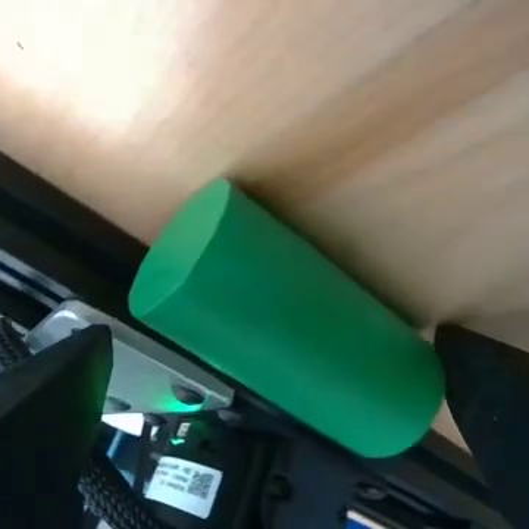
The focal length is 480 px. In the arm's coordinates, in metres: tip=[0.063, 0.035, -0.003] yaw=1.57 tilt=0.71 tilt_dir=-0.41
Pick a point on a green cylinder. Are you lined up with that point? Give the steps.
Green cylinder: pixel (241, 293)
Where the gripper would land if it went straight down: (285, 305)
Gap right in the image ≈ -0.005 m
Gap up in the image ≈ 0.035 m
Image right, in the arm's axes = (cos(yaw), sin(yaw)) = (cos(1.57), sin(1.57)) = (0.001, 1.000)
Image up, in the arm's axes = (-sin(yaw), cos(yaw)) = (-1.000, 0.001)
Move = gap right × image right + gap up × image up = -0.005 × (0.001, 1.000) + 0.035 × (-1.000, 0.001) = (-0.035, -0.005) m
Goal = tip + move = (0.063, 0.035) + (-0.035, -0.005) = (0.028, 0.030) m
Distance to move = √((-0.035)² + (-0.005)²) = 0.035 m
Lined up (within 0.02 m)? 0.035 ≥ 0.02, so no
